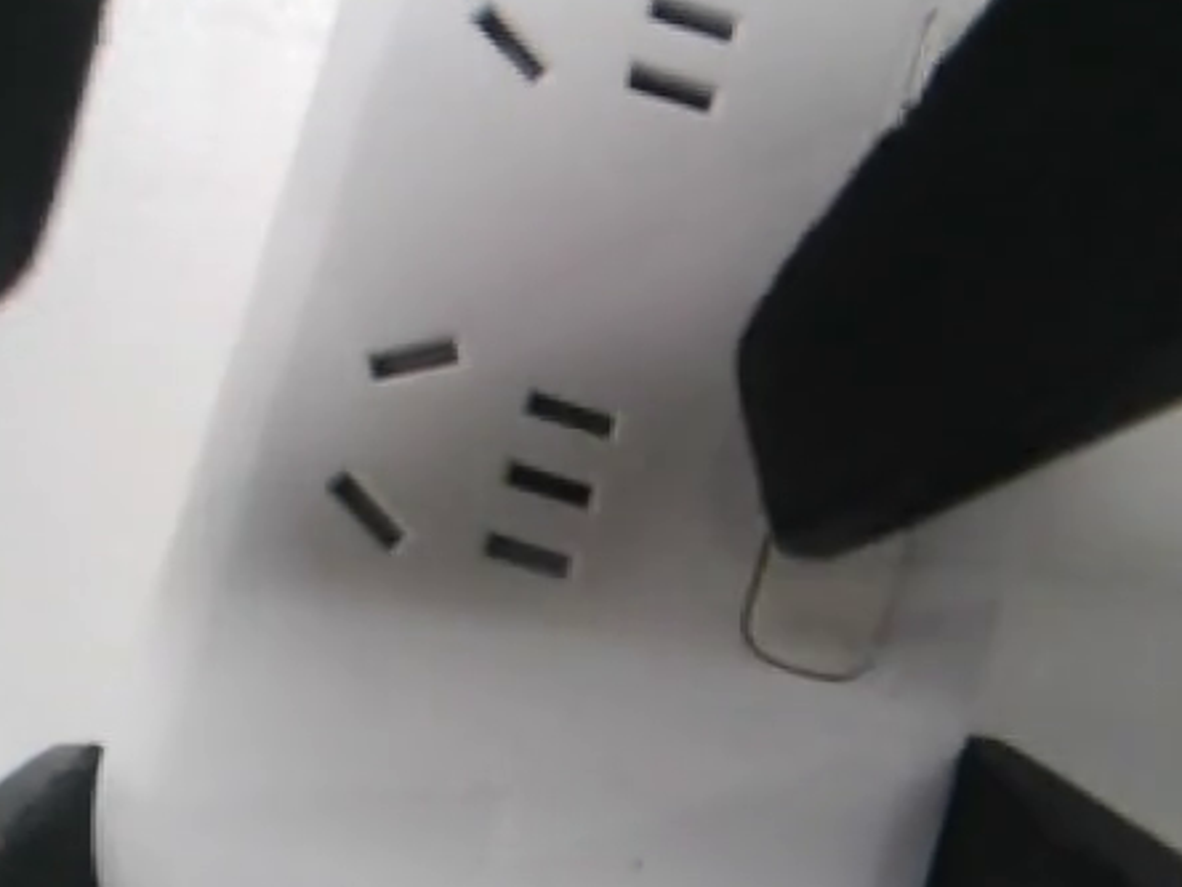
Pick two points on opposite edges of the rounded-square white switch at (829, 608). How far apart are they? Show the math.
Real span ≈ 1.3 cm
Edge pixels: (744, 608), (895, 608)
Span in the image = 895 - 744 = 151 px
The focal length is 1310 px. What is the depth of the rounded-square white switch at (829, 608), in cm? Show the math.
Depth = focal length * real span / span in the image = 1310 * 1.3 / 151 = 11.3 cm
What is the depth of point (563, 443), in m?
0.11
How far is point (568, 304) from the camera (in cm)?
10.8
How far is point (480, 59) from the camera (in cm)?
10.9
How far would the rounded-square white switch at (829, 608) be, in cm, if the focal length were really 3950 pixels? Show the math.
Depth = focal length * real span / span in the image = 3950 * 1.3 / 151 = 34.0 cm
